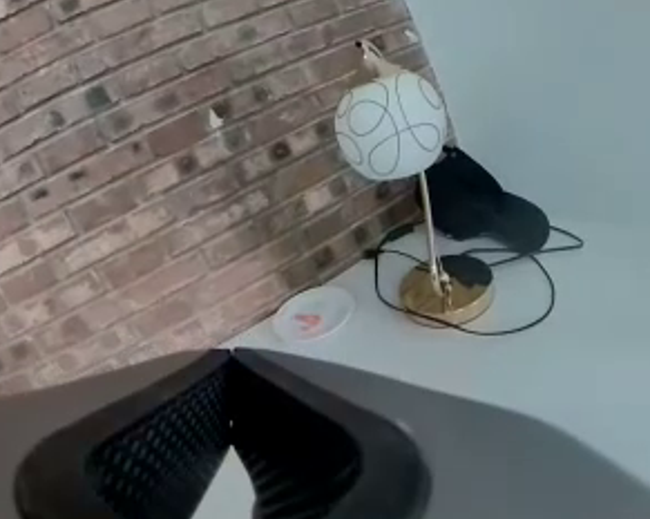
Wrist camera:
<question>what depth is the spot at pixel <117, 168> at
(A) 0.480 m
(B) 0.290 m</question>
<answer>A</answer>
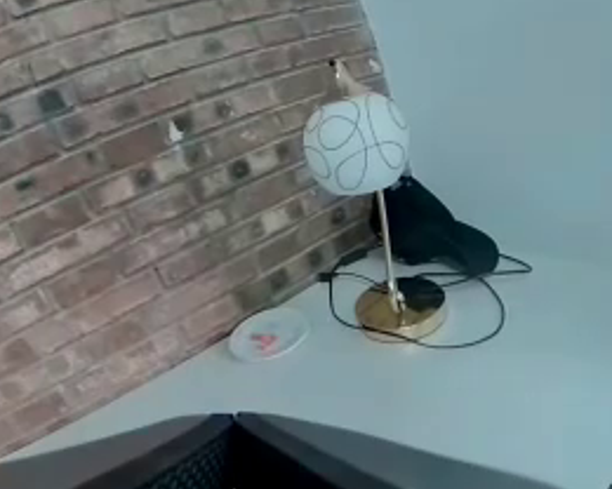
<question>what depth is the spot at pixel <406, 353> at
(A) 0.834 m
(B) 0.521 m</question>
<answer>B</answer>
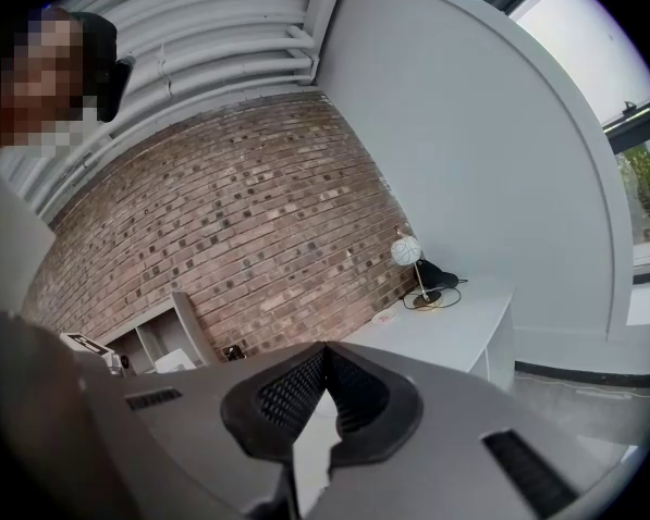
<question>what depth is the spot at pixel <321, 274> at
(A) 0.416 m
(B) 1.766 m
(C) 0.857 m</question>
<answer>C</answer>
